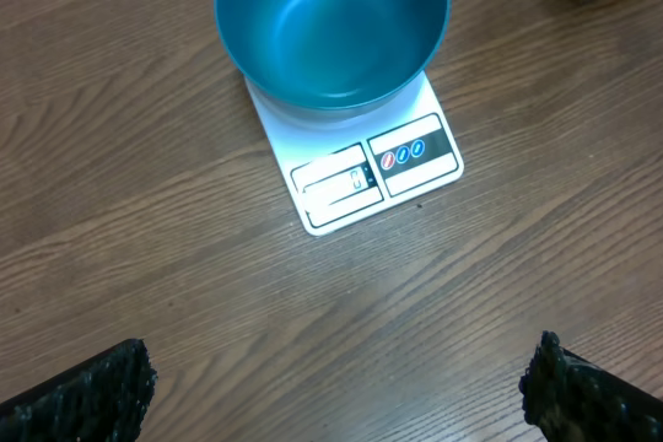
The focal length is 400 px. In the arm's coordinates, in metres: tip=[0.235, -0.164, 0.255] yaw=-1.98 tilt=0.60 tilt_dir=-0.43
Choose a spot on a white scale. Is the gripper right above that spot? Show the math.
White scale: at (372, 158)
Spot straight below the gripper: (341, 303)
Gap right in the picture ~ 0.025 m
Gap up in the picture ~ 0.125 m
Picture right, in the arm's axes = (cos(yaw), sin(yaw)) = (cos(-1.98), sin(-1.98)) = (-0.398, -0.917)
Picture up, in the arm's axes = (-sin(yaw), cos(yaw)) = (0.917, -0.398)
Move = gap right * picture right + gap up * picture up = 0.025 * (-0.398, -0.917) + 0.125 * (0.917, -0.398) = (0.105, -0.073) m
Target = tip + move = (0.235, -0.164) + (0.105, -0.073) = (0.340, -0.237) m
Length of the move = sqrt(0.105**2 + (-0.073)**2) = 0.128 m
Lined up (within 0.02 m)? 0.128 >= 0.02, so no
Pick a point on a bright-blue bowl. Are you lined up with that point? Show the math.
Bright-blue bowl: at (328, 53)
Spot straight below the gripper: (341, 303)
Gap right in the picture ~ -0.014 m
Gap up in the picture ~ 0.213 m
Picture right, in the arm's axes = (cos(yaw), sin(yaw)) = (cos(-1.98), sin(-1.98)) = (-0.398, -0.917)
Picture up, in the arm's axes = (-sin(yaw), cos(yaw)) = (0.917, -0.398)
Move = gap right * picture right + gap up * picture up = -0.014 * (-0.398, -0.917) + 0.213 * (0.917, -0.398) = (0.201, -0.072) m
Target = tip + move = (0.235, -0.164) + (0.201, -0.072) = (0.436, -0.236) m
Length of the move = sqrt(0.201**2 + (-0.072)**2) = 0.214 m
Lined up (within 0.02 m)? 0.214 >= 0.02, so no
